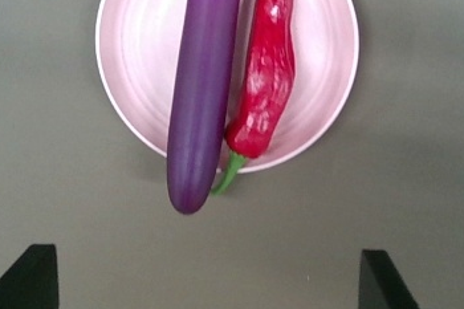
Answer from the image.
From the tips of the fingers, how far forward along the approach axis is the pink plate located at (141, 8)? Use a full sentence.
To be level with the pink plate, the gripper must still advance 24.7 cm.

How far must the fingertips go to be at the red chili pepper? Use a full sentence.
Right now, the red chili pepper is 22.2 cm from the gripper tips.

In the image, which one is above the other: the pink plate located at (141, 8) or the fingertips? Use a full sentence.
The pink plate located at (141, 8) appears above the fingertips in the image.

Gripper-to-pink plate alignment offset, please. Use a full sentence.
To line the gripper up with the pink plate, it should move 6.8 cm to the left and 10.0 cm up.

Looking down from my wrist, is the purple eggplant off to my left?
yes

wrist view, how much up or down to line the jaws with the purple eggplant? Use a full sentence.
The up/down move of the end effector in its own frame that lines it up with the purple eggplant is 6.7 cm up.

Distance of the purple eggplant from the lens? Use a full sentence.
The range from the camera to the purple eggplant is 35.4 cm.

